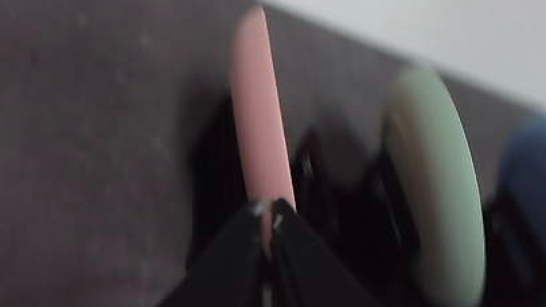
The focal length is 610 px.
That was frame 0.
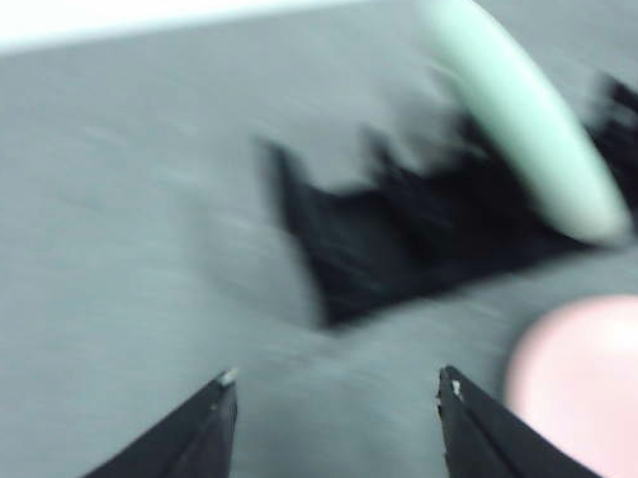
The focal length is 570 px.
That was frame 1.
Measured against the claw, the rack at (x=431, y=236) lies right.
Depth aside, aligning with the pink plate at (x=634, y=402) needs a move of one hundred eighty millimetres right and one hundred forty-two millimetres down.
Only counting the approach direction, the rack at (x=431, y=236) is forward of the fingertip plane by two hundred seventy-seven millimetres.
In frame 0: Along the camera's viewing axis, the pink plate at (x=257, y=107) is three hundred fifty-nine millimetres out.
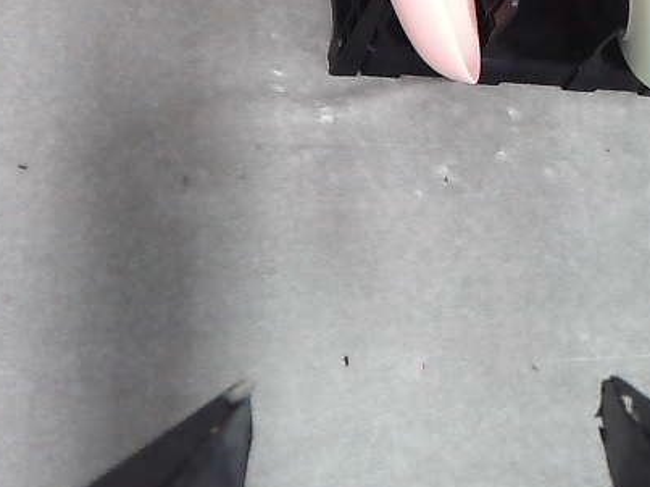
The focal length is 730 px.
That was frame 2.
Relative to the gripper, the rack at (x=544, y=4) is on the right.
